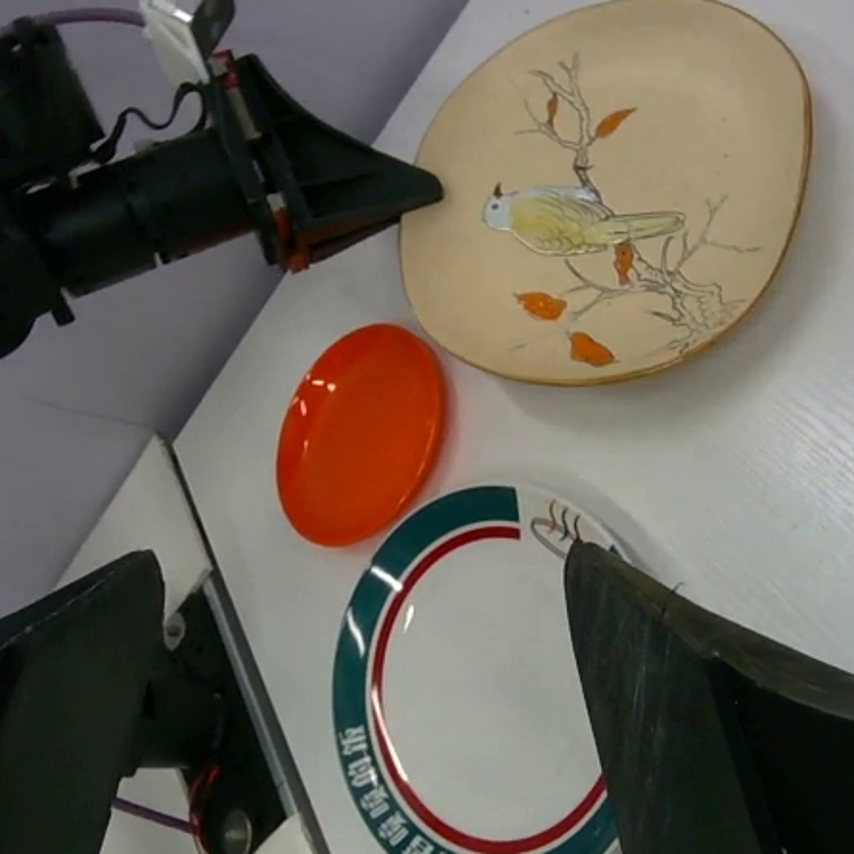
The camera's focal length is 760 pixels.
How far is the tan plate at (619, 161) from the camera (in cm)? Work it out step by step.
True size ≈ 17.8 cm
Edges: (447, 192), (803, 192)
Apparent size = 803 − 447 = 356 px
Depth = focal length × true size ÷ apparent size = 760 × 17.8 ÷ 356 = 38.0 cm
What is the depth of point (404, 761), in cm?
40.3
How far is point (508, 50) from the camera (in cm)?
41.2
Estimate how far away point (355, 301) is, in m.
0.56
